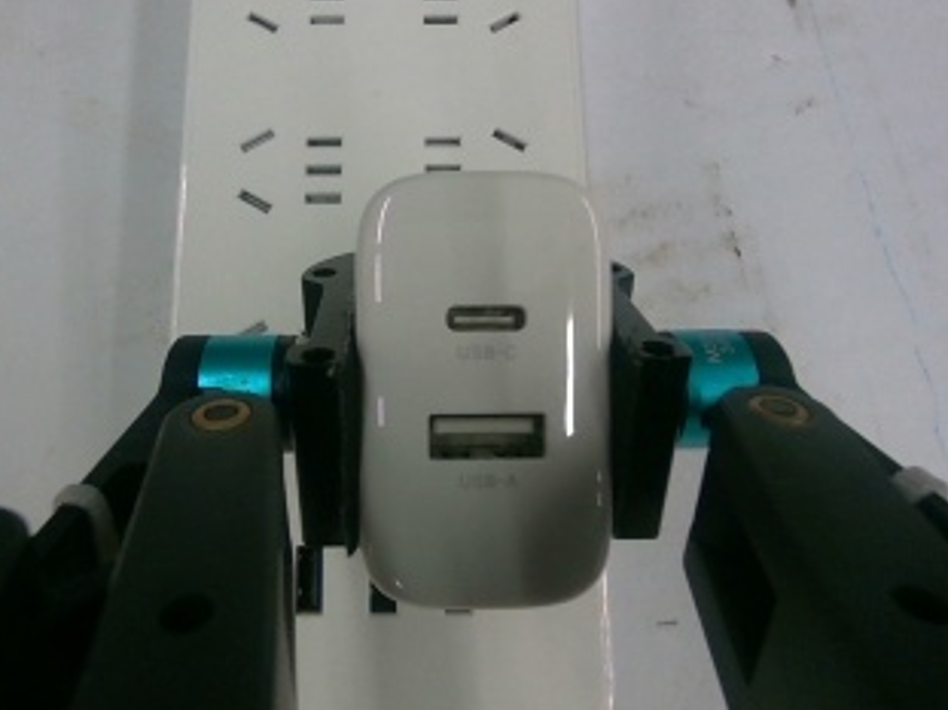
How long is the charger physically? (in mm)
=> My estimate is 59 mm.
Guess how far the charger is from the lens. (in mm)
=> The camera is 91 mm from the charger.
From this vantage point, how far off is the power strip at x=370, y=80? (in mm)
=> That's 143 mm.
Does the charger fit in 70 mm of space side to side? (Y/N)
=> Y.
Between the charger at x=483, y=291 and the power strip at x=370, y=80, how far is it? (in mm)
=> I get 75 mm.
